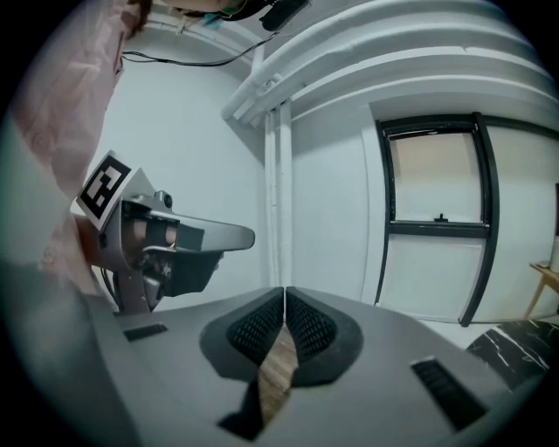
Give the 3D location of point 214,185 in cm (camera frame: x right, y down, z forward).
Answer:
(-61.8, -31.2, 105.4)

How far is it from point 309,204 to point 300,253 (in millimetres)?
449

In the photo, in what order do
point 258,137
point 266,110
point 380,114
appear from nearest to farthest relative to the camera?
point 380,114, point 266,110, point 258,137

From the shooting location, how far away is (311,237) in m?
1.087

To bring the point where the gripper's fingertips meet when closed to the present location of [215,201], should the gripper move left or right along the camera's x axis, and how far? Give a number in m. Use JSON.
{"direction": "left", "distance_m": 0.601}

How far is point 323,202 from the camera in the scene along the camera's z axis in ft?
3.244

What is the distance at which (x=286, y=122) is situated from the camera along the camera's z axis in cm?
92.5

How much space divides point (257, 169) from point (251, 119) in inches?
20.87

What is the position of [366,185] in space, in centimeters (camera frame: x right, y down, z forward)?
(53.3, -23.3, 76.6)

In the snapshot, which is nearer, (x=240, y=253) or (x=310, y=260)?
(x=310, y=260)

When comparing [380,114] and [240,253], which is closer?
[380,114]

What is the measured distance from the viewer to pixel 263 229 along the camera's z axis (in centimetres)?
143.5

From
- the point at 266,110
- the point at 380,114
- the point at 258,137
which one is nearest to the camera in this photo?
the point at 380,114

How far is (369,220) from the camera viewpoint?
0.764 metres

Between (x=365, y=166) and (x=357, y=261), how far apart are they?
2.144ft

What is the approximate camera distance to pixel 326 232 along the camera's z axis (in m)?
0.992

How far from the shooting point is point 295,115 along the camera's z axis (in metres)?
1.077

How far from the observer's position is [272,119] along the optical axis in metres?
1.008

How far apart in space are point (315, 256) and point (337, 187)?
1.906 feet

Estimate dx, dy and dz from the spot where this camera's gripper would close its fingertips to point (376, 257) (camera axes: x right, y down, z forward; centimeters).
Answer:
(60.7, 18.3, 63.4)

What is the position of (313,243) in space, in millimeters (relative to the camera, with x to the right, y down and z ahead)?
(237, 186, 1081)

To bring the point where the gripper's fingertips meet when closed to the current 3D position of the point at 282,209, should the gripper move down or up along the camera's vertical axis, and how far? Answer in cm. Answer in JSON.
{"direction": "up", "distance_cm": 14.3}

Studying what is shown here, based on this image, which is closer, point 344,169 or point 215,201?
point 344,169

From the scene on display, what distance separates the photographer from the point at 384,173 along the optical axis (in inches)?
33.52

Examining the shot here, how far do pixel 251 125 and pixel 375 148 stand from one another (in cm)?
127.2

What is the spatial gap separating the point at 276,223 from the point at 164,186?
0.924 meters

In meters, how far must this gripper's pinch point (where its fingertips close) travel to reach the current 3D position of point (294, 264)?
1.193
